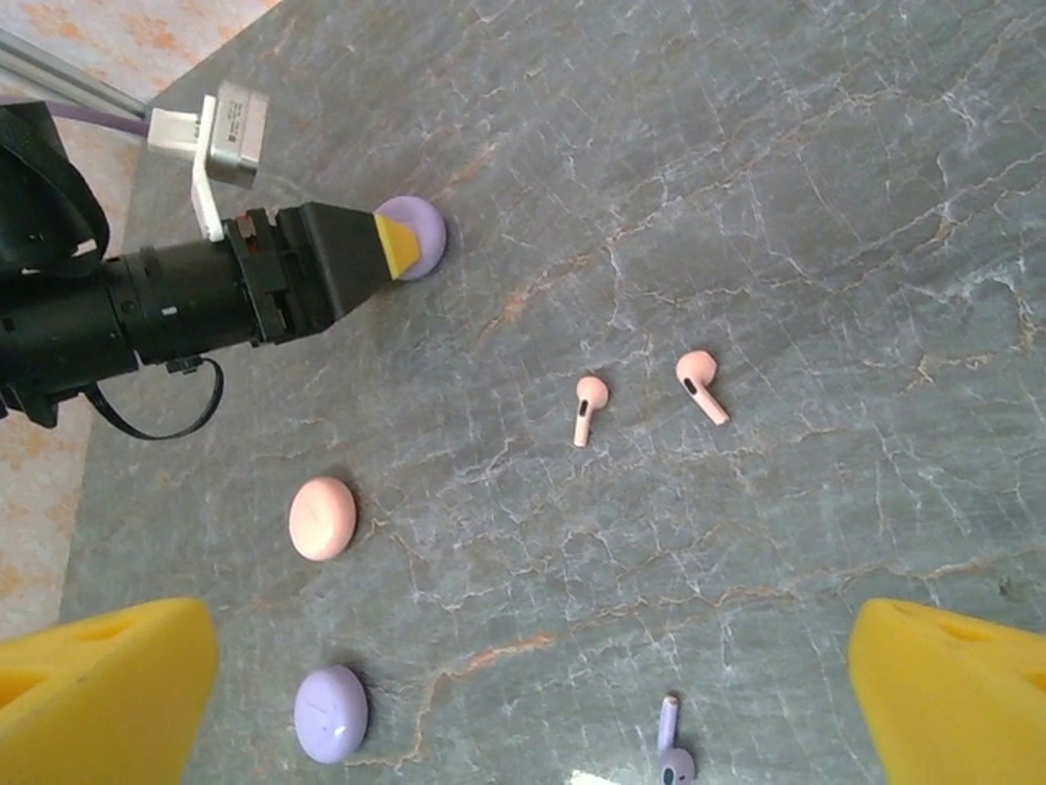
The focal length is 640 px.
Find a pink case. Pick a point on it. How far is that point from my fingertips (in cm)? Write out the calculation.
Where the fingertips would meet: pixel (532, 627), depth ≈ 9.3 cm
Pink case: pixel (322, 520), depth ≈ 37.3 cm
Ahead = object depth - fingertip depth = 37.3 - 9.3 = 28.0 cm
Right of the fingertips ≈ -12.1 cm
Down from the fingertips ≈ 4.3 cm
Total distance = √(ahead² + right² + down²) = √(28.0² + (-12.1)² + 4.3²) = 30.8 cm
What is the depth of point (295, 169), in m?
0.50
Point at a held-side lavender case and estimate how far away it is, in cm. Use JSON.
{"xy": [432, 236], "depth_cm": 37.0}
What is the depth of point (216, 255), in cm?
30.4
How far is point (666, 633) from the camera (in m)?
0.26
